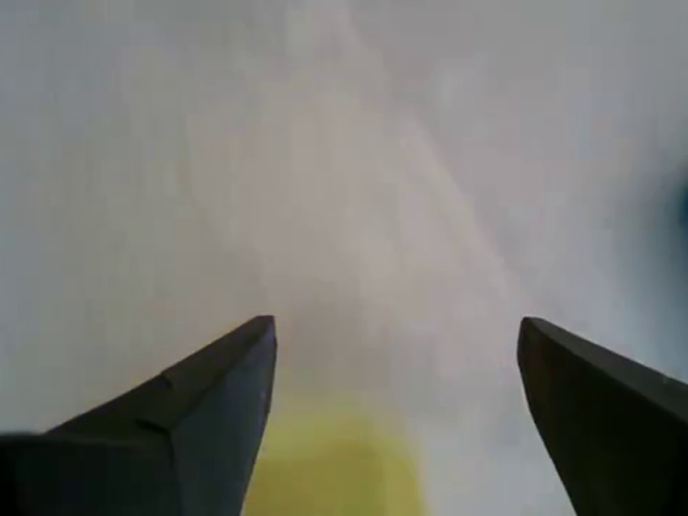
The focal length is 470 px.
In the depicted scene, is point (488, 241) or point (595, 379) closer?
point (595, 379)

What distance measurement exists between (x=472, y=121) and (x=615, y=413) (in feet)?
0.629

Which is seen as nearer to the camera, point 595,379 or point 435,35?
point 595,379

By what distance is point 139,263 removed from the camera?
0.227 metres

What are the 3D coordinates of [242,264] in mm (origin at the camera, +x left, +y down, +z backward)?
(49, 3, -228)

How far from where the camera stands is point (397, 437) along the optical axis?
8.69 inches

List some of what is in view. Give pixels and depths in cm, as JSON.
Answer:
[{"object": "pale table", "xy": [261, 172], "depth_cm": 23.3}, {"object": "yellow tray", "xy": [333, 466], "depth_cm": 21.9}]

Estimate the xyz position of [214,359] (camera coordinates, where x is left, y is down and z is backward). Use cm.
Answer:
(2.2, 1.7, -7.8)

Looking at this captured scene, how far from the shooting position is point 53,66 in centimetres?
23.6

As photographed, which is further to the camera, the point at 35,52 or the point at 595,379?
the point at 35,52

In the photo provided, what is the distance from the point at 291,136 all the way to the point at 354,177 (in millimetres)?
38

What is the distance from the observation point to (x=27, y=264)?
0.225m

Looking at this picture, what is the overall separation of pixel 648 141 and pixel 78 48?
29.9cm

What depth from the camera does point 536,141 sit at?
0.782 ft

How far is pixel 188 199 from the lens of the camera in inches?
9.07

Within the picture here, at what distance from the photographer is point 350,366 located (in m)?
0.224

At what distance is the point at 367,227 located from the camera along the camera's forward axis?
23.1cm

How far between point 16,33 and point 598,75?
302 millimetres
